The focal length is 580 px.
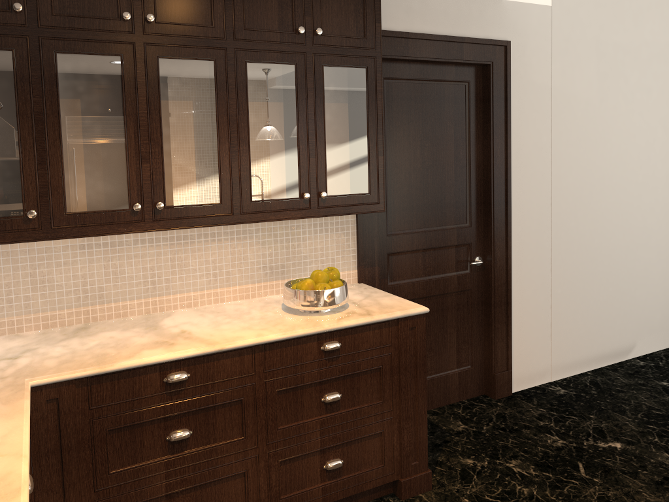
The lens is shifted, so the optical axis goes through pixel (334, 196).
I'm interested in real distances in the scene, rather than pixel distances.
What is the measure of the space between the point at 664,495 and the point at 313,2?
2854 millimetres

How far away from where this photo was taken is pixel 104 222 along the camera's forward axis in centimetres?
236

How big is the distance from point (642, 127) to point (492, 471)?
284 centimetres

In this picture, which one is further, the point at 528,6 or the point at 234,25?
the point at 528,6

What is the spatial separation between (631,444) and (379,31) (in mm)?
2631

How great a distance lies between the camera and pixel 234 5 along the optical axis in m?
2.56

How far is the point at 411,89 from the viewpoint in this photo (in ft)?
11.5

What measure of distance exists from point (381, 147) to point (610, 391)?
2.43 metres

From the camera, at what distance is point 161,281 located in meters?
2.77

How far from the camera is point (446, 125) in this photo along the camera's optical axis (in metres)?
3.63

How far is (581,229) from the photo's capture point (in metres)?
4.12

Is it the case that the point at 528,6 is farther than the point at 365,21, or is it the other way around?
the point at 528,6

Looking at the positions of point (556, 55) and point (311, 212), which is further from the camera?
point (556, 55)

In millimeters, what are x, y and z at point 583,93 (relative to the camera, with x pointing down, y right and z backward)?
(-721, 1751, -4052)

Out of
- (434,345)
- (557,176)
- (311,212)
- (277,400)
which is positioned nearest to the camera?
(277,400)

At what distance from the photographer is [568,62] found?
156 inches

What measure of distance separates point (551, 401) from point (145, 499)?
265 cm

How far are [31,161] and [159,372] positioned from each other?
947 mm

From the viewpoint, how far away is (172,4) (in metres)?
2.44

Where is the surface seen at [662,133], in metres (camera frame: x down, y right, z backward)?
(-0.49, 2.55, -4.48)

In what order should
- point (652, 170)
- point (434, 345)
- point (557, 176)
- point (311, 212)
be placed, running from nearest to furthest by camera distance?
1. point (311, 212)
2. point (434, 345)
3. point (557, 176)
4. point (652, 170)

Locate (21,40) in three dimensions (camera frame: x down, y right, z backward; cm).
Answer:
(-59, -119, -219)

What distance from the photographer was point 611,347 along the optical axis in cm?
434
